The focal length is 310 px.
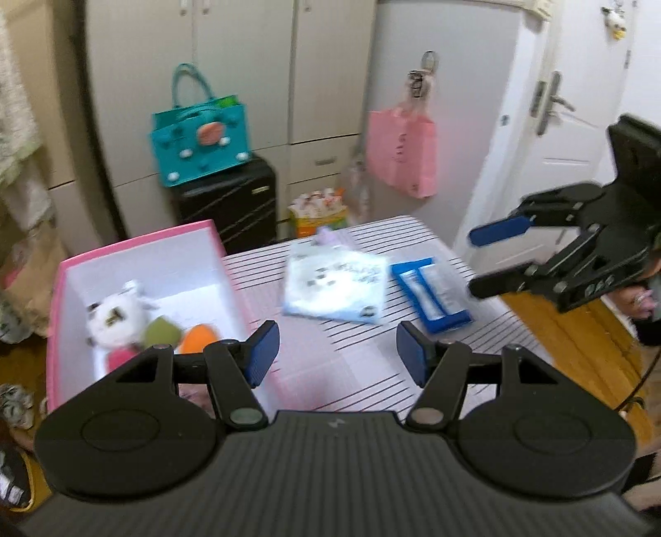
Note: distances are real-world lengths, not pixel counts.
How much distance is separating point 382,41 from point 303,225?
880mm

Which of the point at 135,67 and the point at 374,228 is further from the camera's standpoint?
the point at 135,67

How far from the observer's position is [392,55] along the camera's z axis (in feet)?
3.35

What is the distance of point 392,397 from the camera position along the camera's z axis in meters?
0.33

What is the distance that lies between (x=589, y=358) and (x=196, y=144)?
194.4 cm

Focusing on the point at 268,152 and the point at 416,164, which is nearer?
the point at 416,164

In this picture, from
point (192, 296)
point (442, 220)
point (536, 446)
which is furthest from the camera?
point (442, 220)

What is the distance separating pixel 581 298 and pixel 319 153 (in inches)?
49.98

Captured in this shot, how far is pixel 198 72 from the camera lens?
2.644ft

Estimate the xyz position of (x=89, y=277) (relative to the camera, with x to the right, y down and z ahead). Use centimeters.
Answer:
(-30.9, 2.8, 29.9)

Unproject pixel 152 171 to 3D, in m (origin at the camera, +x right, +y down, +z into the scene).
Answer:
(-0.644, -0.297, 0.931)

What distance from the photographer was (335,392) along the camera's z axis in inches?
12.91

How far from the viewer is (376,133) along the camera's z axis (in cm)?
110.4

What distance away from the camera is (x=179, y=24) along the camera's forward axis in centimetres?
66.6

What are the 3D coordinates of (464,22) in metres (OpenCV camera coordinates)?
(0.401, -0.715, 0.681)

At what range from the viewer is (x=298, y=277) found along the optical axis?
1.317ft

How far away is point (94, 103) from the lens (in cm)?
66.0

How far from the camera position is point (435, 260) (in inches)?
20.43

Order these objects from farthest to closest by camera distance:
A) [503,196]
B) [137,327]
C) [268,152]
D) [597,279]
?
[268,152], [503,196], [137,327], [597,279]

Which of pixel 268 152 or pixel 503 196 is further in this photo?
pixel 268 152

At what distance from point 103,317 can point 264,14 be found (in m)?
1.02

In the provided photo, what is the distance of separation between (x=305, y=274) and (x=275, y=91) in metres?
0.89

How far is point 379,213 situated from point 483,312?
991 millimetres
